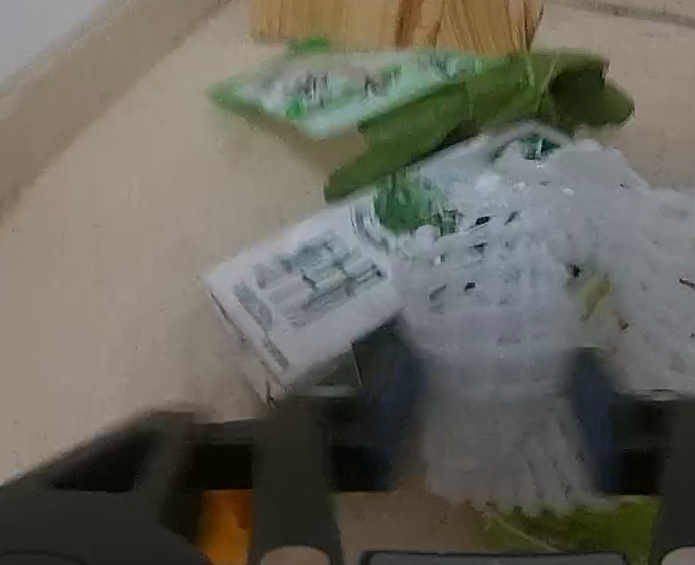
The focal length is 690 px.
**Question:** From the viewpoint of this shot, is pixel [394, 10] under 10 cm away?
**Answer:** no

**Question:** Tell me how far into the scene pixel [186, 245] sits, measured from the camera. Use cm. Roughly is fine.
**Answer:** 26 cm or so.

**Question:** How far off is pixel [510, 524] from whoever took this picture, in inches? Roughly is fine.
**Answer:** Maybe 7 in.

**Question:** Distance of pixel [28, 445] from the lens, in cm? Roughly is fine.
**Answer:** It's 21 cm away.

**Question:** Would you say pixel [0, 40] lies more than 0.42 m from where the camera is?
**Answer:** no

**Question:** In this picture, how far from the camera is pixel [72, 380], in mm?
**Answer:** 226 mm, roughly.

